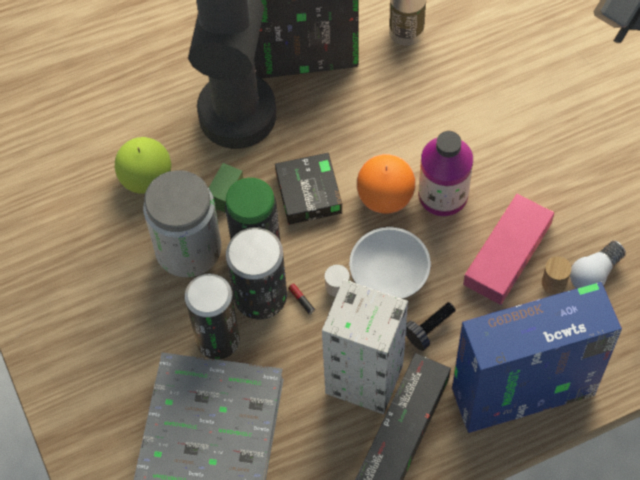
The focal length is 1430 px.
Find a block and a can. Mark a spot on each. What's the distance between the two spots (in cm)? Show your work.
Block: pixel (508, 249), depth ≈ 173.9 cm
Can: pixel (212, 316), depth ≈ 159.8 cm
Offset in the image plane ≈ 35.8 cm
Depth offset = 173.9 - 159.8 = 14.1 cm
Total distance = √(offset in the image plane² + depth offset²) = √(35.8² + 14.1²) = 38.5 cm
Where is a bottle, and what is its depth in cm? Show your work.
Position in the image: (445, 174)
Edge pixels: (420, 170), (470, 176)
Apparent size = √((470 - 420)² + (176 - 170)²) = 50 px
Real size ≈ 6.0 cm
Distance = focal length · real size / apparent size = 1430 · 6.0 / 50 = 171.6 cm
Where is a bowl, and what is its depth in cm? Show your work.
Position in the image: (390, 262)
Edge pixels: (354, 247), (428, 273)
Apparent size = √((428 - 354)² + (273 - 247)²) = 78 px
Real size ≈ 9.7 cm
Distance = focal length · real size / apparent size = 1430 · 9.7 / 78 = 177.8 cm
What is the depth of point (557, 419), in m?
1.668
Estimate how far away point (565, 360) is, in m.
1.541
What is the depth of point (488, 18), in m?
1.934
